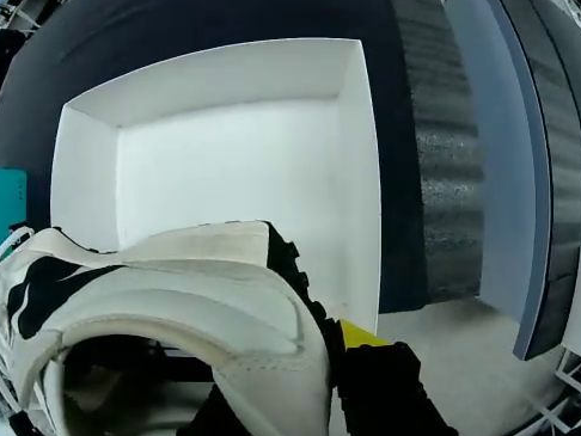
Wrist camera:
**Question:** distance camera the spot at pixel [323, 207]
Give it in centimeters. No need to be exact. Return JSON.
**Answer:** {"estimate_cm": 33}

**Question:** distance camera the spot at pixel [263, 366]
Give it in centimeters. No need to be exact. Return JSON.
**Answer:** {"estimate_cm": 6}

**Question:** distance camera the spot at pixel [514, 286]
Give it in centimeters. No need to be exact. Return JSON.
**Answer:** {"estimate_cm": 44}

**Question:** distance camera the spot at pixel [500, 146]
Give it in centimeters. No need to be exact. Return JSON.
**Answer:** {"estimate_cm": 46}

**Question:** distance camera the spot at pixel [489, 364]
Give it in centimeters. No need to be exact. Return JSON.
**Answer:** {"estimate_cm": 109}

